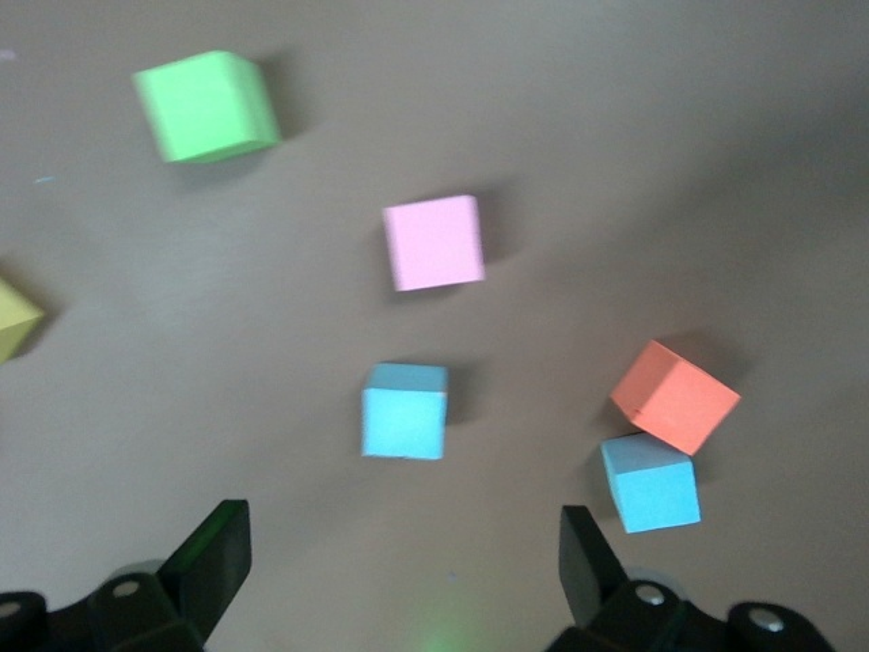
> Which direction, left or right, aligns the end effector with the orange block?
Right
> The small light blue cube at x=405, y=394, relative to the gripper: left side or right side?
Left
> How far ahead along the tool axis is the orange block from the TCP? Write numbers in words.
Ten inches
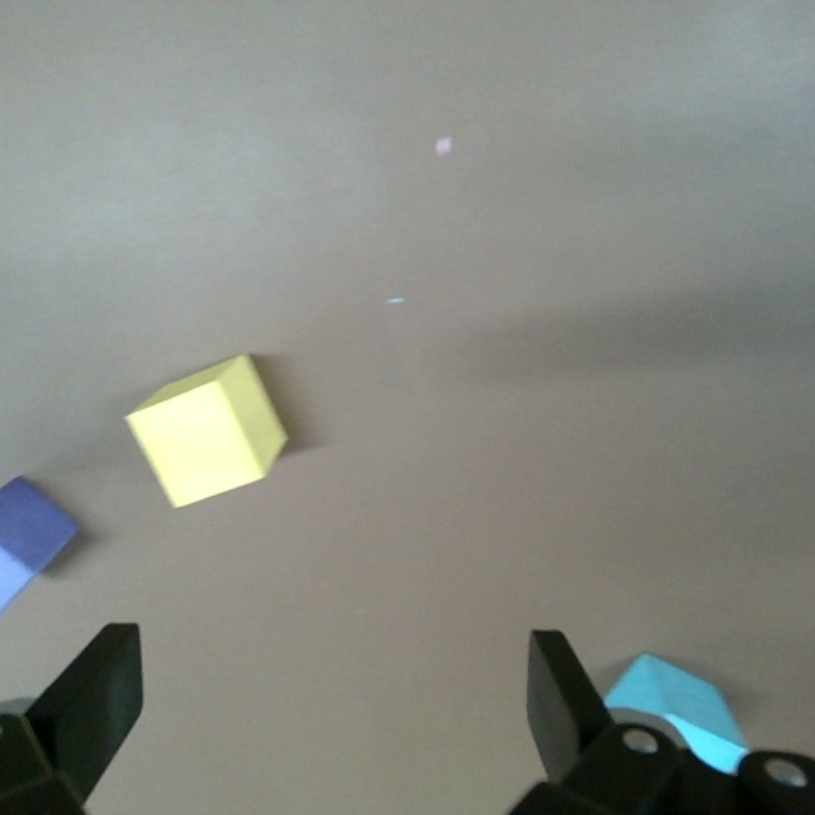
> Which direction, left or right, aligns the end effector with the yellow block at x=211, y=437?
Left
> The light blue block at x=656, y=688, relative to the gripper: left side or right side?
Right
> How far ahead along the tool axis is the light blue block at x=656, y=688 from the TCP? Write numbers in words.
Ten inches
